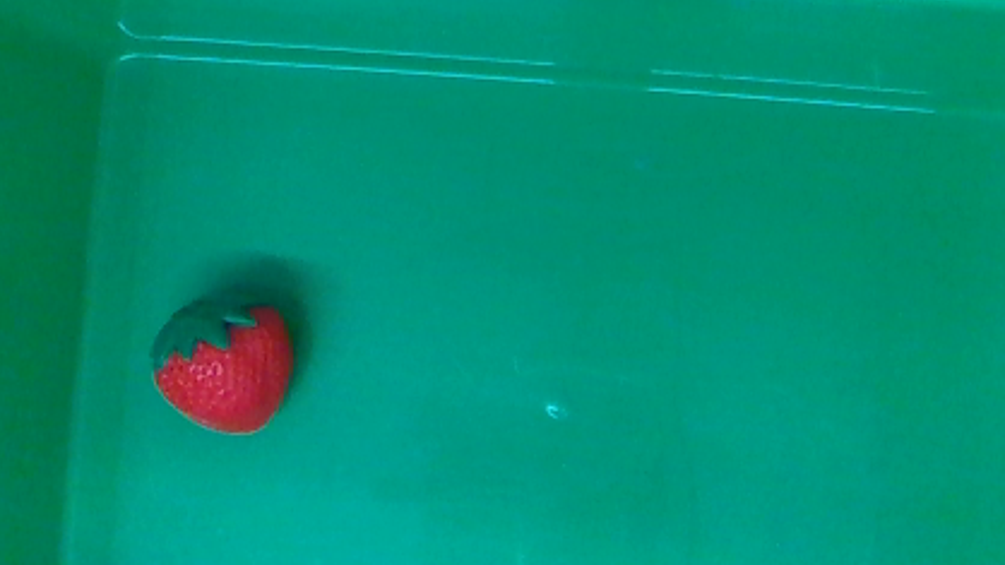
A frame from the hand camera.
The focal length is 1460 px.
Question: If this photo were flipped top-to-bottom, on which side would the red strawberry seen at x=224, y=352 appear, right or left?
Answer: left

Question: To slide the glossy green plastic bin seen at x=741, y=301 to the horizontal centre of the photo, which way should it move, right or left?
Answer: left

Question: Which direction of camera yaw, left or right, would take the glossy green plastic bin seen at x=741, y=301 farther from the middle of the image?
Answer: left

